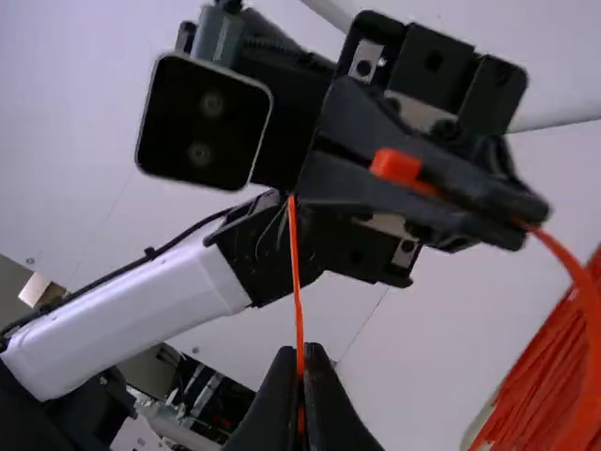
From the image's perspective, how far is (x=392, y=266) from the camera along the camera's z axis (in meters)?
0.167

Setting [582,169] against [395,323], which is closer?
[582,169]

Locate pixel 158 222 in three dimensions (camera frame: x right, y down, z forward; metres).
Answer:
(-0.299, -0.016, 0.766)

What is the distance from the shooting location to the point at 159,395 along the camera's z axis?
1.517 meters

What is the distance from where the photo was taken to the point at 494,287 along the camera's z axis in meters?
0.538

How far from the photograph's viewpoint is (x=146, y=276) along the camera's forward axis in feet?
0.801

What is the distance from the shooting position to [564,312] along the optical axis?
0.410 metres

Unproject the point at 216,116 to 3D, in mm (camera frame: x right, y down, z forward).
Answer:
(-30, -40, 129)

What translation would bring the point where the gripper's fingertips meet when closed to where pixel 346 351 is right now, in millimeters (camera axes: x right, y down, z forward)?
(101, 244, 747)

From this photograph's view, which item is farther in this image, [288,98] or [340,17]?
[340,17]

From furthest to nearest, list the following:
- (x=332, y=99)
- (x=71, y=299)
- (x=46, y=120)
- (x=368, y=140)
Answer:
(x=46, y=120) → (x=71, y=299) → (x=332, y=99) → (x=368, y=140)

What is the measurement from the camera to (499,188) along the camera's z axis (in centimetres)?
6.9

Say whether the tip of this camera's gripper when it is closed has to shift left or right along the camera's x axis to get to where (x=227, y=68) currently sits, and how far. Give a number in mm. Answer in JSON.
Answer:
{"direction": "left", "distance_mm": 27}

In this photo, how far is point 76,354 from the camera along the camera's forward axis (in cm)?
25.7

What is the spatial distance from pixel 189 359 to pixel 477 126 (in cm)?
187.5

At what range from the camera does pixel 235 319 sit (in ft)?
2.653

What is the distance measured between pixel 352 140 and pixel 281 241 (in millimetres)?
118

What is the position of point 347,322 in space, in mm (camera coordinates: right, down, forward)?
(105, 210, 834)

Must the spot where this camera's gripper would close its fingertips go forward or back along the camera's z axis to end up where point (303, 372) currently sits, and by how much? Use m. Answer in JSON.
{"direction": "back", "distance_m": 0.018}

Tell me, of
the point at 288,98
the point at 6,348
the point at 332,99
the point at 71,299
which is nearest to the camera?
the point at 332,99

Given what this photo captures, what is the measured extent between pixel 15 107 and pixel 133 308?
27.62 inches

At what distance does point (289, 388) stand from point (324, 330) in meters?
0.789

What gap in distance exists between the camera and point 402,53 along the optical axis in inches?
5.29

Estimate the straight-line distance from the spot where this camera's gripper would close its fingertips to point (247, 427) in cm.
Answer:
3.9

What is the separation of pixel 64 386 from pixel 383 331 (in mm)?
596

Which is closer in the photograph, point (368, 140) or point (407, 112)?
point (368, 140)

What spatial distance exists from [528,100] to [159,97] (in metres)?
0.716
